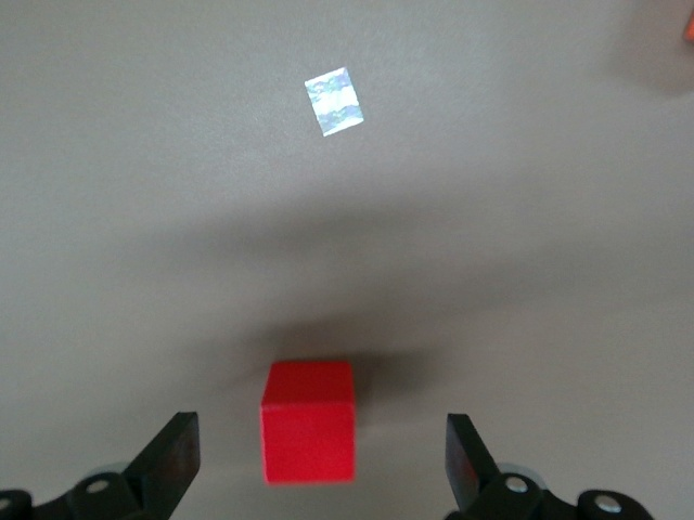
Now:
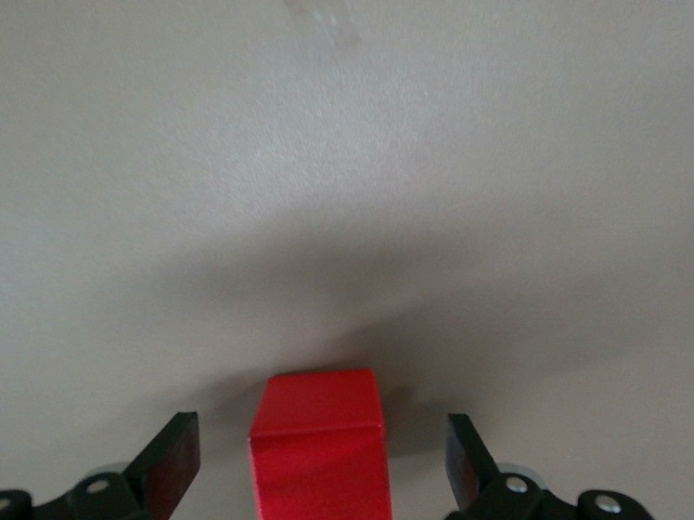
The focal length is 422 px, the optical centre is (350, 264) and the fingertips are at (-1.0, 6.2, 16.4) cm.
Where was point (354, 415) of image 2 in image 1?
[336, 395]
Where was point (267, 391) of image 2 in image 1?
[272, 373]
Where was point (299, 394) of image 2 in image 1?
[297, 376]
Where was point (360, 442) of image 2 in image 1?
[340, 414]
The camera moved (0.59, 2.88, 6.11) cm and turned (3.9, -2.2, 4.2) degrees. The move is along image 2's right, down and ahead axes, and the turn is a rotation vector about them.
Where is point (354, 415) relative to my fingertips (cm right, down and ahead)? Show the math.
Match in image 1: (336, 395)
Lens distortion: small, but the shift is too small to rely on once the turn is undone
Estimated depth ≈ 15.5 cm
Right of the camera = (x - centre x) · depth / focal length = (354 - 350) · 15.5 / 422 = 0.1 cm
Down from the camera = (y - centre y) · depth / focal length = (415 - 264) · 15.5 / 422 = 5.5 cm
Offset = (right, down, depth) - fingertips = (0.1, 5.5, 15.5) - (-1.0, 6.2, 16.4) = (1.1, -0.7, -0.9) cm
Between the fingers? yes
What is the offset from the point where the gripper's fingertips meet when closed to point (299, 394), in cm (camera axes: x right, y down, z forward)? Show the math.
Match in image 1: (297, 376)
Lens distortion: small
Without the rotation = (297, 376) rotated by (-3.9, 2.2, -4.2) degrees = (322, 410)
Disparity in x = 322 - 299 = 23 px
Pixels from centre = 322 - 350 = -28 px
Depth = (focal length · move right - pixels from centre · move ahead) / disparity = (422 · 0.59 - (-28) · 6.11) / 23 = (248.98 - (-171.08)) / 23 = 420.06 / 23 = 18.3 cm
Right of the camera = (x - centre x) · depth / focal length = (299 - 350) · 18.3 / 422 = -2.2 cm
Down from the camera = (y - centre y) · depth / focal length = (394 - 264) · 18.3 / 422 = 5.6 cm
Offset = (right, down, depth) - fingertips = (-2.2, 5.6, 18.3) - (-1.0, 6.2, 16.4) = (-1.2, -0.6, 1.9) cm
Between the fingers? no
